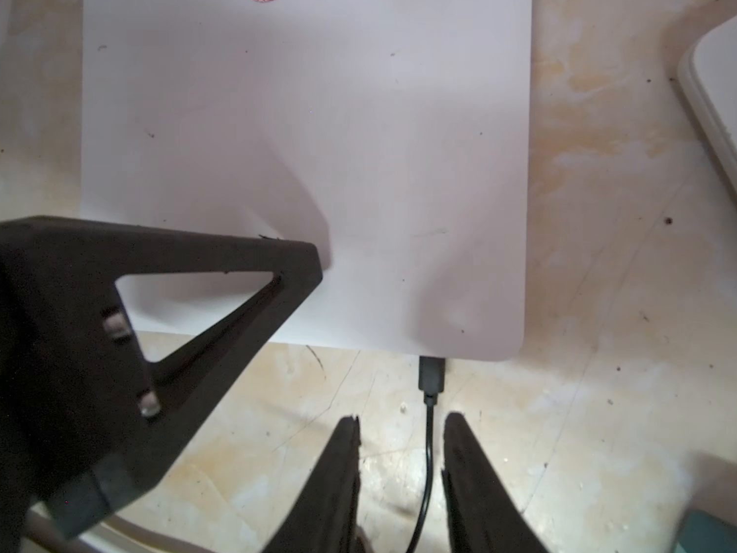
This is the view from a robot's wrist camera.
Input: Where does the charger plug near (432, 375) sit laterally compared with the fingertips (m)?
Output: Something like 0.014 m to the right.
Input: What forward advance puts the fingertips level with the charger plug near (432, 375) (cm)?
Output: The charger plug near (432, 375) is 3.7 cm ahead.
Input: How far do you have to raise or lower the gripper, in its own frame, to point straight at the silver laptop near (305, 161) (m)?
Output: It's 0.059 m up in the gripper's frame.
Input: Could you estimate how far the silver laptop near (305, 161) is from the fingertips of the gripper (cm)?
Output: The gap is 10.6 cm.
